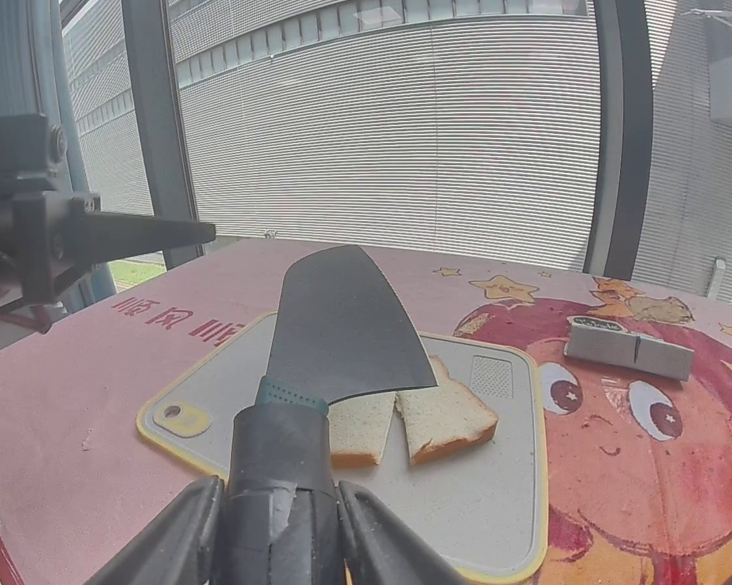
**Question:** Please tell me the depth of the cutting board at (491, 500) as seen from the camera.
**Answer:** The cutting board at (491, 500) sits about 15.3 centimetres away.

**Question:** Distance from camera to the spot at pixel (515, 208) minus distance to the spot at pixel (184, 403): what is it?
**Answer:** Around 63.4 centimetres deeper.

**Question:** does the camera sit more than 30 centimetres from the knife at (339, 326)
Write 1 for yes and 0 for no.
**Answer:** 0

